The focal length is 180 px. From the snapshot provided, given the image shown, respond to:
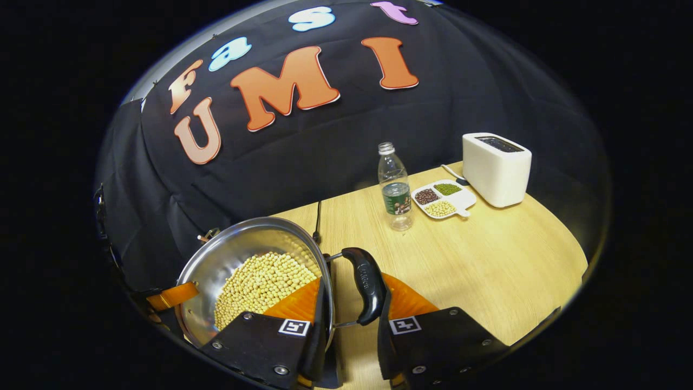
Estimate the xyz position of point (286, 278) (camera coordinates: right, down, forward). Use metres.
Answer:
(-0.080, 0.119, 0.197)

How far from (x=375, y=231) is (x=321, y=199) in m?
0.357

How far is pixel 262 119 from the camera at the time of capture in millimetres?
505

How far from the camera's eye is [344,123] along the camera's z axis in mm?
577

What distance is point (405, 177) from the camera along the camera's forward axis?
0.337 m

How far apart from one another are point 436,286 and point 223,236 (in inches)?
14.91

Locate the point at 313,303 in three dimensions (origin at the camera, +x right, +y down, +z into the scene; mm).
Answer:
(-22, 77, 93)

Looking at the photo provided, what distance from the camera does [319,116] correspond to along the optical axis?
0.547 meters

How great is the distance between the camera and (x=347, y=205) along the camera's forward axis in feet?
1.936

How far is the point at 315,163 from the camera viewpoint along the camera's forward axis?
0.643m

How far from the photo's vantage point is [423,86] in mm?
498

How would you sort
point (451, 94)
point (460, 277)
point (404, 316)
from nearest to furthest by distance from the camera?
point (404, 316), point (460, 277), point (451, 94)

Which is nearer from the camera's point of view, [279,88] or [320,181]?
[279,88]

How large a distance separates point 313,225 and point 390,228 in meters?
0.246

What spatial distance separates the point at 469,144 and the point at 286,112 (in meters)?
0.600

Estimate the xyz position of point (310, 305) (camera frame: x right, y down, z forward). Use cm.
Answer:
(-2.4, 7.7, 9.0)

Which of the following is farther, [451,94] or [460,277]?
[451,94]

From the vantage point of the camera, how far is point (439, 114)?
0.561m

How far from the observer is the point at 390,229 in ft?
1.395

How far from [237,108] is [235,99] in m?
0.046

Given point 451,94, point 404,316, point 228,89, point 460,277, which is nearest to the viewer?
point 404,316

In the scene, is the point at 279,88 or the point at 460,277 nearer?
the point at 460,277

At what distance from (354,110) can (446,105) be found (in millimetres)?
394
